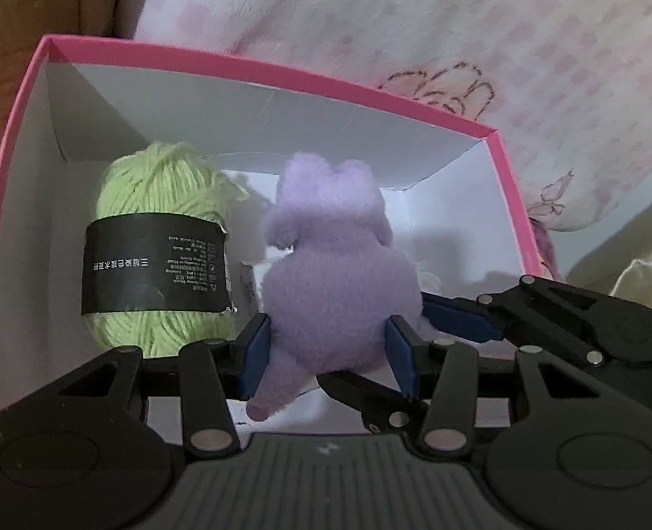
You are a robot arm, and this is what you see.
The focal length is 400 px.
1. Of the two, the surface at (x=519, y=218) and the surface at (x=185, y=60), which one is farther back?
The surface at (x=519, y=218)
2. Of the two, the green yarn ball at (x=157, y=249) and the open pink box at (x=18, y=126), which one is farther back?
The green yarn ball
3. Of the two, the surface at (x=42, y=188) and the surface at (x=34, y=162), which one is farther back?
The surface at (x=42, y=188)
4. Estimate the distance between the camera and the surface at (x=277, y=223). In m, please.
0.164 meters
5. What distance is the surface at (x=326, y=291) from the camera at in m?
0.154 meters
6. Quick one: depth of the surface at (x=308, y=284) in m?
0.154 meters
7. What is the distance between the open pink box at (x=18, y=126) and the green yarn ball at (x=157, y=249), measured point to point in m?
0.080 meters
